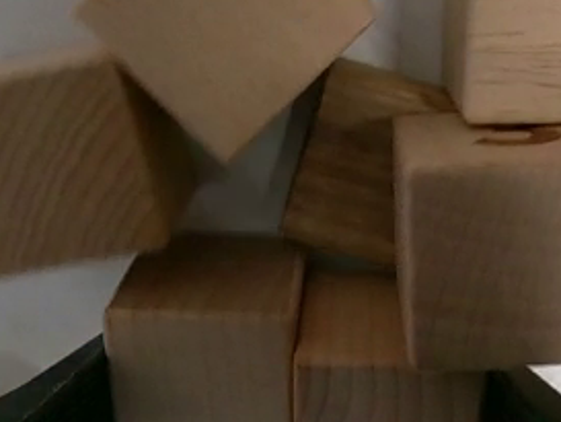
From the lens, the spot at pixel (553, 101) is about 10.9 centimeters away.
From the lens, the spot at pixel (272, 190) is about 14.7 centimeters away.
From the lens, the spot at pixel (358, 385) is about 12.1 centimeters away.
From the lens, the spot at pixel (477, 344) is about 10.7 centimeters away.
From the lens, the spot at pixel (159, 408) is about 12.7 centimeters away.
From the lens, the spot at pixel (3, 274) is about 12.5 centimeters away.
